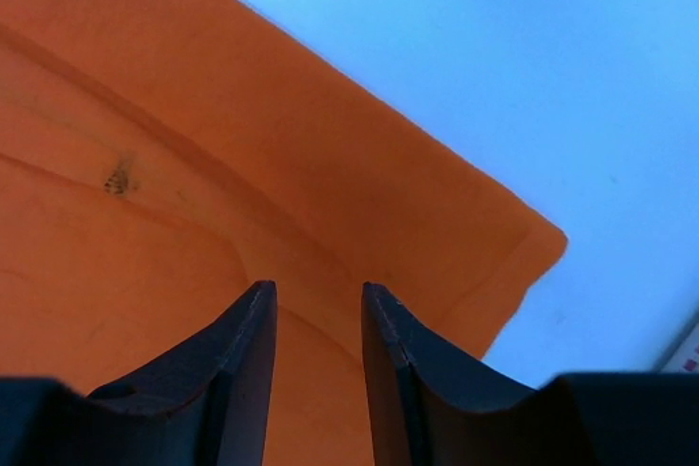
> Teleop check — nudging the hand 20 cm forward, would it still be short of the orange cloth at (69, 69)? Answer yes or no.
no
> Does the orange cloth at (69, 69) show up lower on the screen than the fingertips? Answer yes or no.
no
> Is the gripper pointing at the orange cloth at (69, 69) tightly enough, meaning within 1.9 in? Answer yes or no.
no
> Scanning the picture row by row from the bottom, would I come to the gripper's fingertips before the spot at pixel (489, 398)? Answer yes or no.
no
